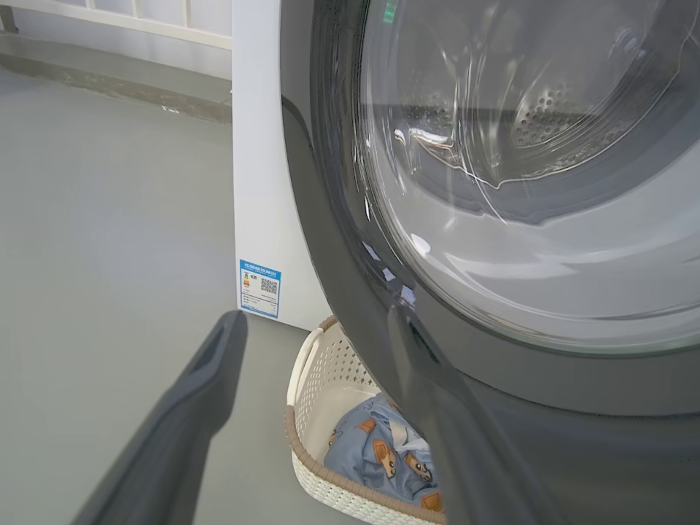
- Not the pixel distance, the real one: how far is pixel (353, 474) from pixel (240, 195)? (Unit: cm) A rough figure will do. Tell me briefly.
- Measured point to point, pixel (353, 474) and pixel (240, 195) are 34 cm apart.
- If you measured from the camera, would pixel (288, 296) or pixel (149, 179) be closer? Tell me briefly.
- Of pixel (288, 296) and pixel (149, 179), the camera is closer to pixel (288, 296).
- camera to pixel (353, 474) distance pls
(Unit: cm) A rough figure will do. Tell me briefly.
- In this image, the depth of pixel (353, 474) is roughly 40 cm.
